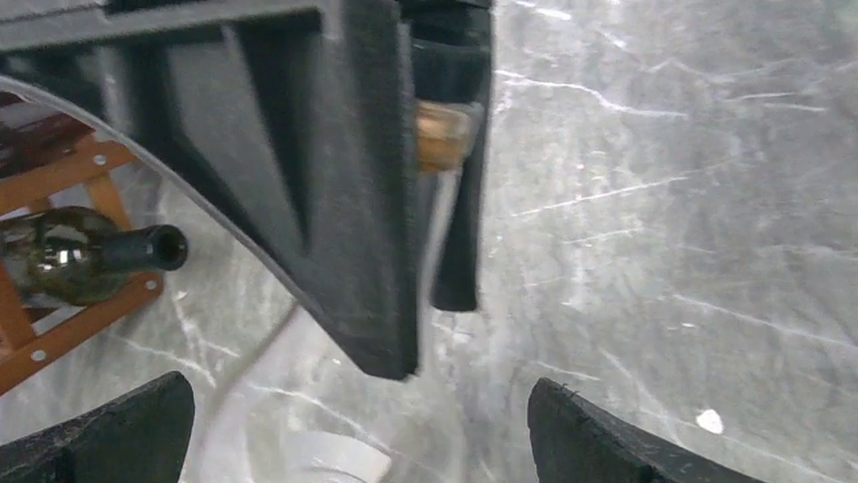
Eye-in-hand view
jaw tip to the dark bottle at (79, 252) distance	32.9 centimeters
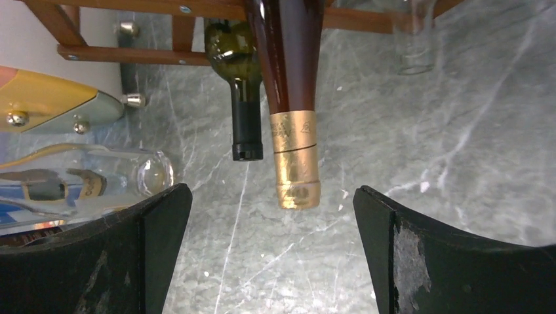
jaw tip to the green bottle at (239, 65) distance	15.5 centimeters
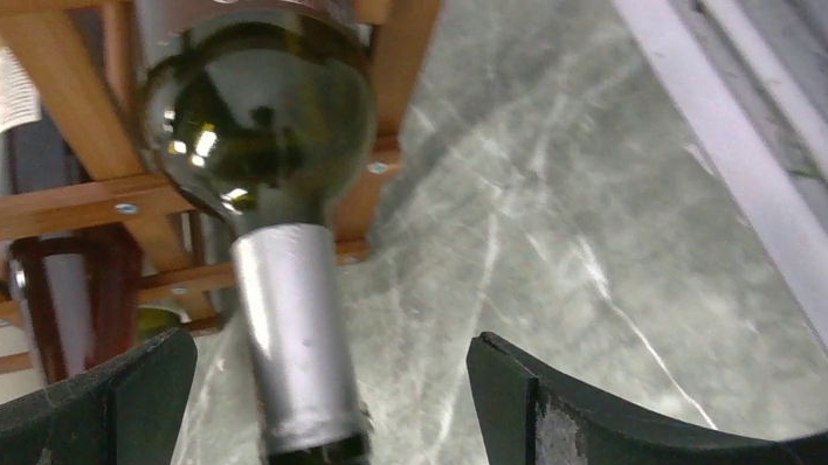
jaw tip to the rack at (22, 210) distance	13.7 centimeters
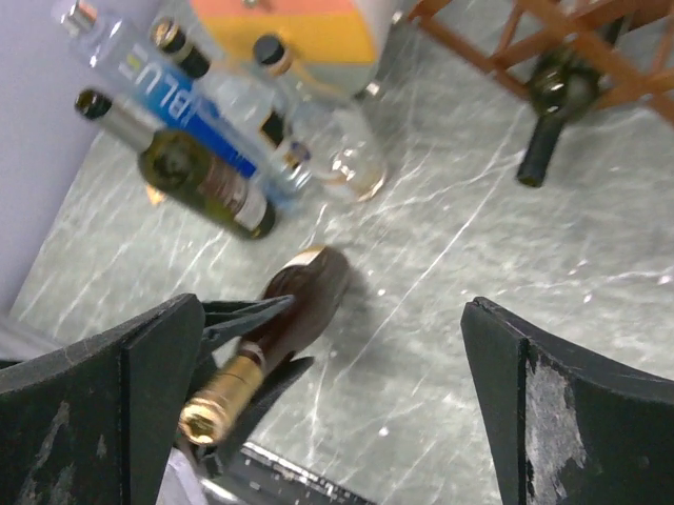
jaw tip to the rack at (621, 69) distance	42.0 centimeters
